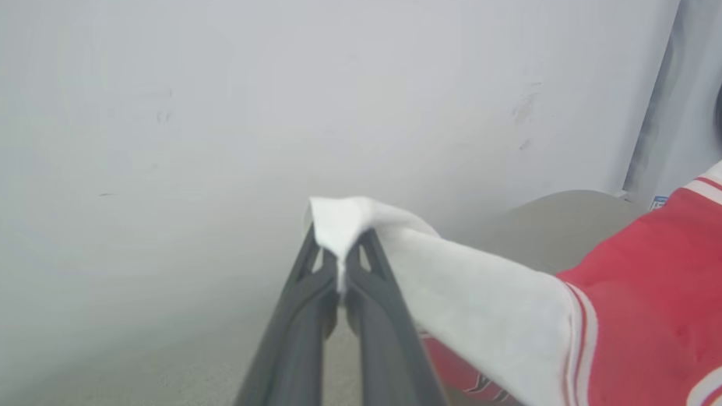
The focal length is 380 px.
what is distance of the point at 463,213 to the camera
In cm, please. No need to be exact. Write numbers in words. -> Eighty-four centimetres.
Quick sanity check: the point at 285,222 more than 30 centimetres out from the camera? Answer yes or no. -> Yes.
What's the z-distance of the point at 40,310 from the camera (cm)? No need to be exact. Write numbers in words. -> Fifty-four centimetres.
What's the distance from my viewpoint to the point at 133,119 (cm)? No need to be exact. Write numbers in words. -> Fifty centimetres.
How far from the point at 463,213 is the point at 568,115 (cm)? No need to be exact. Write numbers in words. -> Thirty-four centimetres.
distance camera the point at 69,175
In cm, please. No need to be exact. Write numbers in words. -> Fifty centimetres.
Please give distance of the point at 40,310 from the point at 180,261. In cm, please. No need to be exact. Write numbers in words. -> Twenty-one centimetres.
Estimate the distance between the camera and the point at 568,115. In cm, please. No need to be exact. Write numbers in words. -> Eighty-seven centimetres.
